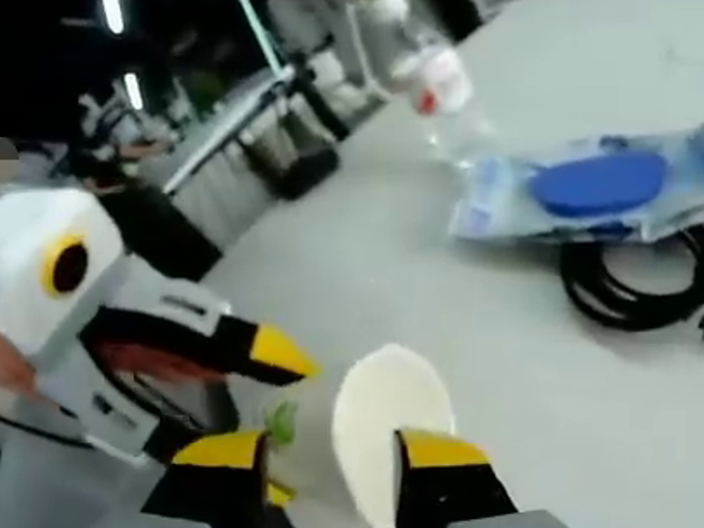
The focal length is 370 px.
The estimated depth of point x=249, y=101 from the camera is 47 cm.
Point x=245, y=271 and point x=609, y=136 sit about 42 cm from each other.
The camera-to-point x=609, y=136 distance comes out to 24 cm.
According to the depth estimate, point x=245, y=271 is 44 cm from the camera.
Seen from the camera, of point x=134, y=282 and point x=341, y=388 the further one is point x=134, y=282.
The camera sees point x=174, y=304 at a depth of 17 cm.
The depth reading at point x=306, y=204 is 48 cm.
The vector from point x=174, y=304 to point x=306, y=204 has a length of 32 cm.
